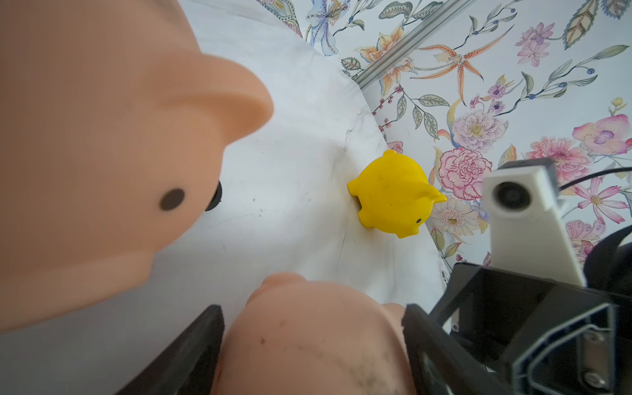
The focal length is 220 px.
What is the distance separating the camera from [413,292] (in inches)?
15.31

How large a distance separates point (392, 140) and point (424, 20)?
33.5cm

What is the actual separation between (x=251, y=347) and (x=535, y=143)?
797 millimetres

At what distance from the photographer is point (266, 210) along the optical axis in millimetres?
198

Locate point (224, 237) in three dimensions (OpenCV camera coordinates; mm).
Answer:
(-65, 26, 158)

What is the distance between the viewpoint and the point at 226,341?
90mm

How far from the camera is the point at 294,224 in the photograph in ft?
0.72

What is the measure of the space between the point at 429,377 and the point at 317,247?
0.16 meters

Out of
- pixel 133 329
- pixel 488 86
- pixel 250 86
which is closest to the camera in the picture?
pixel 250 86

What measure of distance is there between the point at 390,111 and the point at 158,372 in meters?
0.82

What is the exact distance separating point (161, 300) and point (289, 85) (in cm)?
30.6

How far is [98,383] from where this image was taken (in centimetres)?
9.1

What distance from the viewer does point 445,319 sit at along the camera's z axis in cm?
14.5

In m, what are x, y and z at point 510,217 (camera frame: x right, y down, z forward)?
(0.132, 0.012, 0.153)

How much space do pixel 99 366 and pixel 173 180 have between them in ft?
0.30

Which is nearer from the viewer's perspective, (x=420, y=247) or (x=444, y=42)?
(x=420, y=247)

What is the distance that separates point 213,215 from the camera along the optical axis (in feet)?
0.52

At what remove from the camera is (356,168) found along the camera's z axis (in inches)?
16.27

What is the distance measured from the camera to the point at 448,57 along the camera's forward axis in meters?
0.66

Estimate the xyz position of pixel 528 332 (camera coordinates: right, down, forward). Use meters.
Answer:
(0.111, 0.066, 0.119)

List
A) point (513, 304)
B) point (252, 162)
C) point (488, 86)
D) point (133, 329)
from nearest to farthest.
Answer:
point (133, 329), point (513, 304), point (252, 162), point (488, 86)

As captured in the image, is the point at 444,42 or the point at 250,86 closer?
the point at 250,86

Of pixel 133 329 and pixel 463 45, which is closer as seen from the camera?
pixel 133 329
